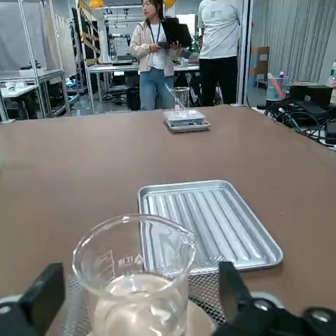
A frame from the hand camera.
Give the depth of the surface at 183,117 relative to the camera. 103.8 cm
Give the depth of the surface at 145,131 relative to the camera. 100.9 cm
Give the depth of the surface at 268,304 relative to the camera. 9.6 cm
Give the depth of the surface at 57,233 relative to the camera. 46.2 cm
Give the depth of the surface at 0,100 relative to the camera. 120.1 cm
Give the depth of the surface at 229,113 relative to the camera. 121.4 cm
